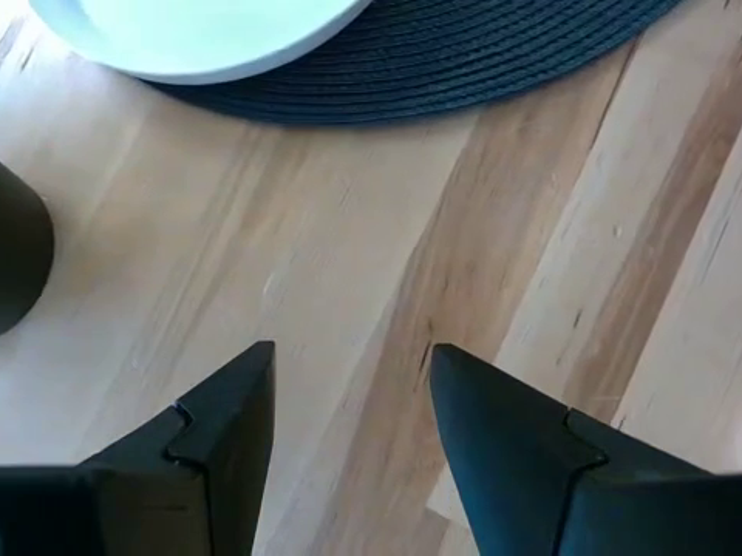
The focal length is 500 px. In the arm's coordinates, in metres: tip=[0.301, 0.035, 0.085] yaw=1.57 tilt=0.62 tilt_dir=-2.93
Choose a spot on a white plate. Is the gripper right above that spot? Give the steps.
White plate: pixel (175, 40)
Where the gripper would land: (378, 389)
Gap right in the picture ≈ -0.083 m
Gap up in the picture ≈ 0.151 m
Picture right, in the arm's axes = (cos(yaw), sin(yaw)) = (cos(1.57), sin(1.57)) = (0.001, 1.000)
Picture up, in the arm's axes = (-sin(yaw), cos(yaw)) = (-1.000, 0.001)
Move = gap right * picture right + gap up * picture up = -0.083 * (0.001, 1.000) + 0.151 * (-1.000, 0.001) = (-0.151, -0.083) m
Goal = tip + move = (0.301, 0.035) + (-0.151, -0.083) = (0.150, -0.048) m
Length of the move = sqrt((-0.151)^2 + (-0.083)^2) = 0.172 m
Lined up (within 0.02 m)? 0.172 >= 0.02, so no
